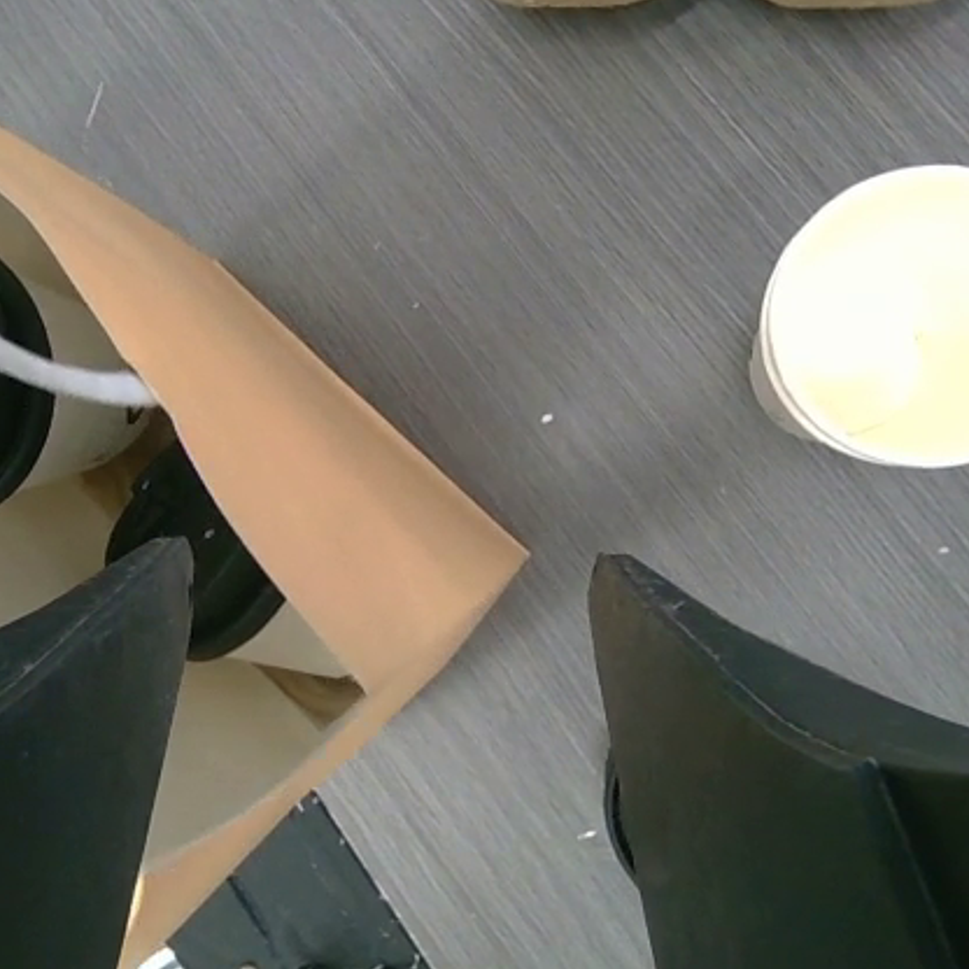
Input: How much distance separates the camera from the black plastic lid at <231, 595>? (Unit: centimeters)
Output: ~30.2 cm.
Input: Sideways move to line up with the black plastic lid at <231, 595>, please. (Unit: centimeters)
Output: Left 5.5 cm.
